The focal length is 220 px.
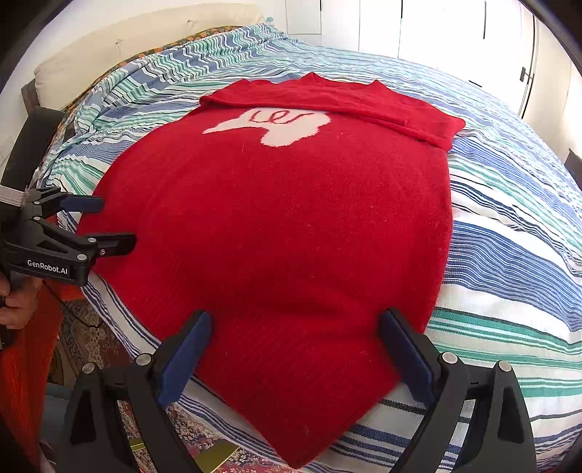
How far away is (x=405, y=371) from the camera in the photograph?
0.071 meters

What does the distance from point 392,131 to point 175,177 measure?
0.201m

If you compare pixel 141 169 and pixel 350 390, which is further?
pixel 141 169

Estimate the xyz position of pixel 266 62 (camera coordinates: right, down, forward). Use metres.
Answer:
(-0.101, -0.687, 0.598)

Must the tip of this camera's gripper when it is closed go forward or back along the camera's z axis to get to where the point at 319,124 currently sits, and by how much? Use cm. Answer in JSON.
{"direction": "forward", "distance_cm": 5.4}

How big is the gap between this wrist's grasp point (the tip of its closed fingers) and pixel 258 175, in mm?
86

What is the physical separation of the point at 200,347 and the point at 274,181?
0.320ft

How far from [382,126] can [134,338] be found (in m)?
0.275

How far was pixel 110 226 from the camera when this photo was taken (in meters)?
0.142

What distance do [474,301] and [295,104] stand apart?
0.264 meters

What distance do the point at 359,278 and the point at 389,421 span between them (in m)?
0.066

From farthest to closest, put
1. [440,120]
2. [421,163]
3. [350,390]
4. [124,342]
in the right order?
1. [440,120]
2. [421,163]
3. [124,342]
4. [350,390]

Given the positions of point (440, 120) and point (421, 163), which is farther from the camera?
point (440, 120)

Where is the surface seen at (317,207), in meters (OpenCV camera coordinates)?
(0.013, -0.023, 0.115)

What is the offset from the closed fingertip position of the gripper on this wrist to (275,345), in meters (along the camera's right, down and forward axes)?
(-0.009, 0.003, -0.042)

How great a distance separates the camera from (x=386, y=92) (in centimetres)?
28.6

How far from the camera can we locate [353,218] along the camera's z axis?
0.364 ft

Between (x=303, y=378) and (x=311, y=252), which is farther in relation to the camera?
(x=311, y=252)

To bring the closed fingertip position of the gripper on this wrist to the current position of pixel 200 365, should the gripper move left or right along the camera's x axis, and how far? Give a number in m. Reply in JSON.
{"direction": "left", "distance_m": 0.044}

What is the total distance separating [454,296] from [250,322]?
10.1 centimetres

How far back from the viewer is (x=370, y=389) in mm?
74

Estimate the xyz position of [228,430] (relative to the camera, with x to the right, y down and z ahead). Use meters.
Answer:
(-0.030, 0.082, 0.074)

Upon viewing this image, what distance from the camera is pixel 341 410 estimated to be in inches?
2.78

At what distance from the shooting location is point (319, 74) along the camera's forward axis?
16.23 inches

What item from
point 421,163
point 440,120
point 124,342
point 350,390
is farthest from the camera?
point 440,120

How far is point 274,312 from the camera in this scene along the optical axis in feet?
0.312

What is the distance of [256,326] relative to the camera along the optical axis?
93 mm
